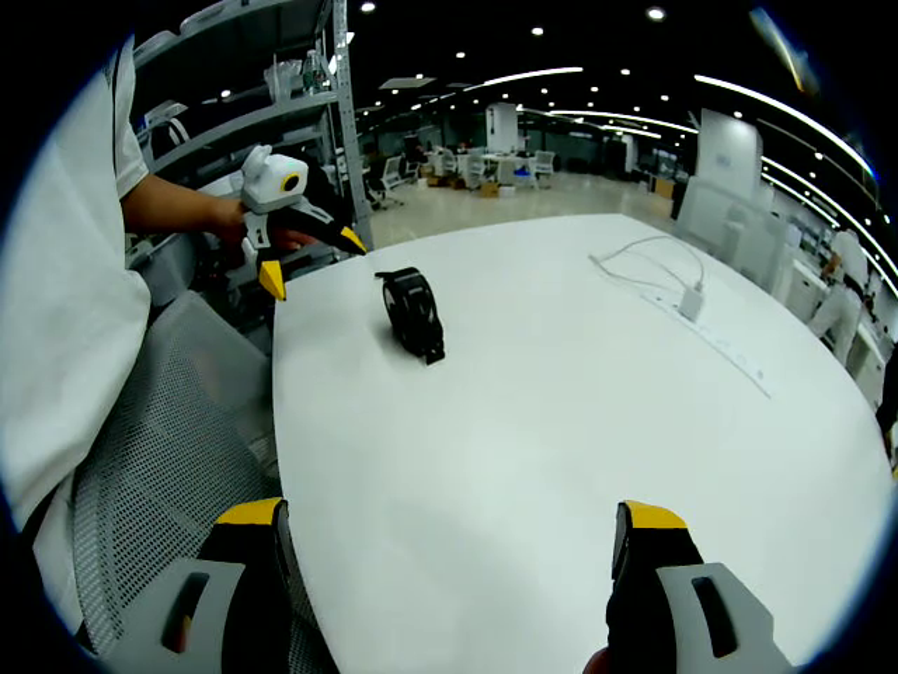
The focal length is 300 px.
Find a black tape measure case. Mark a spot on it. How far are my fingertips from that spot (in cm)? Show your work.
Where the fingertips would meet: pixel (461, 491), depth: about 12.5 cm
Black tape measure case: pixel (410, 302), depth: about 32.0 cm
Ahead = object depth - fingertip depth = 32.0 - 12.5 = 19.5 cm
Right of the fingertips: about -5.0 cm
Down from the fingertips: about -12.0 cm
Straight-line distance = sqrt(ahead^2 + right^2 + down^2) = sqrt(19.5^2 + (-5.0)^2 + (-12.0)^2) = 23.4 cm
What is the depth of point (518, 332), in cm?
35.4
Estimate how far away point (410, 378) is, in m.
0.31
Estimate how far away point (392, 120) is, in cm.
418.5
